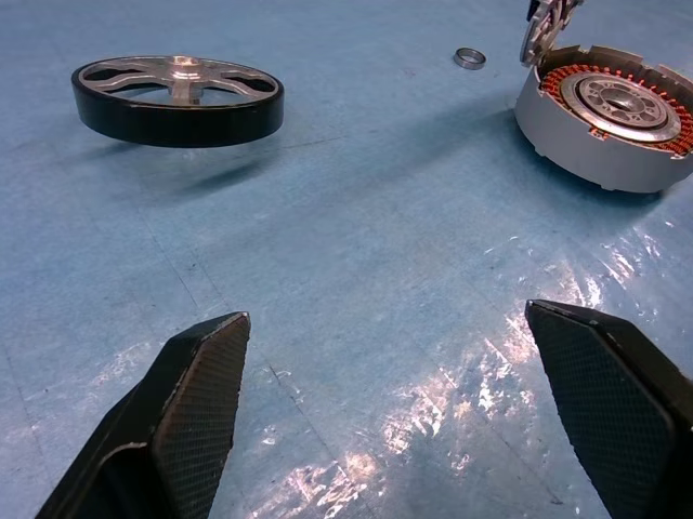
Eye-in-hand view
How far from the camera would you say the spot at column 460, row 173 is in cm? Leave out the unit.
23.3

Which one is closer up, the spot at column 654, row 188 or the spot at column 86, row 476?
spot at column 86, row 476

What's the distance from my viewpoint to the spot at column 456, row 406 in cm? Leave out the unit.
15.5

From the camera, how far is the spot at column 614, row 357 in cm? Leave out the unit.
7.1

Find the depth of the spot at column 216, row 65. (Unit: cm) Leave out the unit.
22.9

